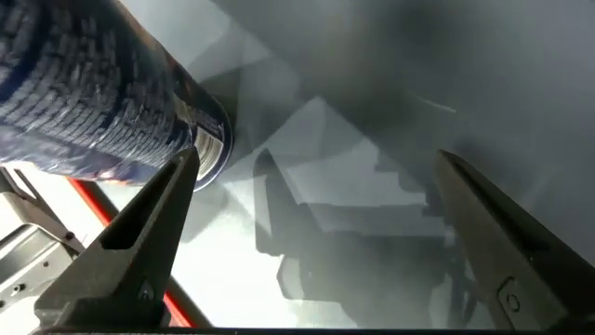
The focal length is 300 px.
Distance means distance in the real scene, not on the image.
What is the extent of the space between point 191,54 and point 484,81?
0.655 feet

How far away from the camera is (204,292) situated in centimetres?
18.5

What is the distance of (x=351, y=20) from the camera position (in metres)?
0.211

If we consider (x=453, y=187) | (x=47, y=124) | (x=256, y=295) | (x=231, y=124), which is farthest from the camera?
(x=231, y=124)

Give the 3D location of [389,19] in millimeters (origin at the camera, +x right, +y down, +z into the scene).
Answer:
(64, -102, 208)

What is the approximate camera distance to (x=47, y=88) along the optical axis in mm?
70

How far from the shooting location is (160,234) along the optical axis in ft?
0.285

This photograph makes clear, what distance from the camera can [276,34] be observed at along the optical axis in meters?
0.216

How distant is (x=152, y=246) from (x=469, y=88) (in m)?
0.199

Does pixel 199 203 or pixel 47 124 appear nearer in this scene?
pixel 47 124

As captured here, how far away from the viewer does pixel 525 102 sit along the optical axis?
18.7 cm

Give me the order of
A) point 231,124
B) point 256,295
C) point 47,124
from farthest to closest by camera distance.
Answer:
point 231,124
point 256,295
point 47,124

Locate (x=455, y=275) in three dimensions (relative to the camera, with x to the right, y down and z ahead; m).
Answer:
(0.090, 0.062, 0.172)

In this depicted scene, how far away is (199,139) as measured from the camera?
14.7cm

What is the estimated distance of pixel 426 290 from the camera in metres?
0.171

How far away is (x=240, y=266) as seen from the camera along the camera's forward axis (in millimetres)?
185

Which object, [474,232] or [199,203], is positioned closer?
[474,232]

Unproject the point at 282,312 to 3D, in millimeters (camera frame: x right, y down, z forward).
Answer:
(-8, 85, 177)

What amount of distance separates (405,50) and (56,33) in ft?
0.627

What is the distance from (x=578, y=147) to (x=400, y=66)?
11.5cm

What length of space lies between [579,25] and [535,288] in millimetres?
211

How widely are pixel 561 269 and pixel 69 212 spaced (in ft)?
1.573

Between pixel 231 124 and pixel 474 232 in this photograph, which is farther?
pixel 231 124
